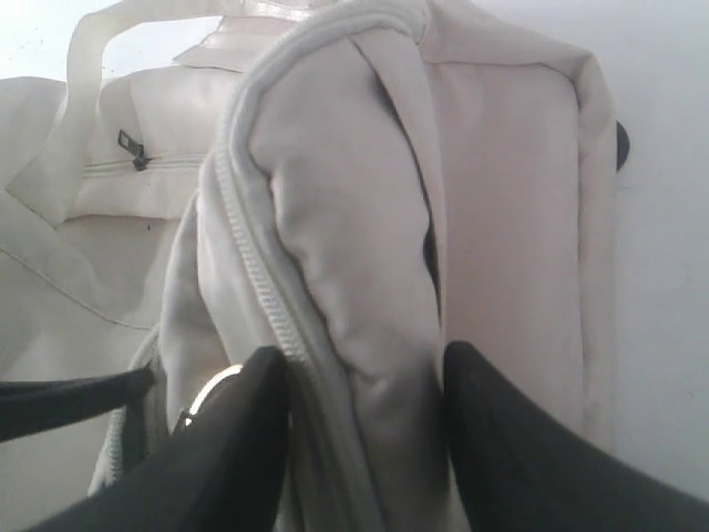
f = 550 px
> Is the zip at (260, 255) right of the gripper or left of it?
Left
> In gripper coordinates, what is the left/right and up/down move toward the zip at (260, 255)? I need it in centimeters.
2.2 centimeters to the left, 2.9 centimeters up
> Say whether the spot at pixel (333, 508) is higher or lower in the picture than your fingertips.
Lower
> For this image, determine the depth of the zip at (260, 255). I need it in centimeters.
12.0 centimeters
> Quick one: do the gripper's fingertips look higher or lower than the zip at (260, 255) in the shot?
Lower
